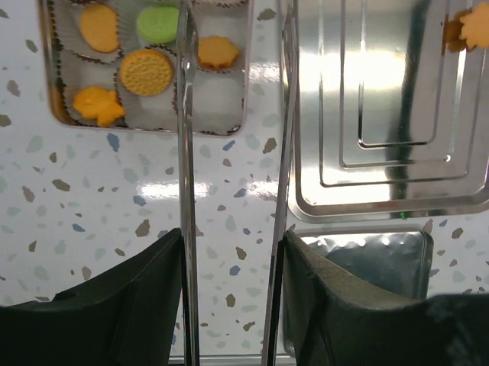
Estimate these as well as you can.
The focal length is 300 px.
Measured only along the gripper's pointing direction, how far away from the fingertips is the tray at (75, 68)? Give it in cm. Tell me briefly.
20.5 centimeters from the fingertips.
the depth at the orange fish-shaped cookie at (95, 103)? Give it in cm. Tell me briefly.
Depth: 28.9 centimeters.
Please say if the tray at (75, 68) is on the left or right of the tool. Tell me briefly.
For the tray at (75, 68), it's left.
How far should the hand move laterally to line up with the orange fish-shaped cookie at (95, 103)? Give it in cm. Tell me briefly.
Should be 14.1 centimeters left.
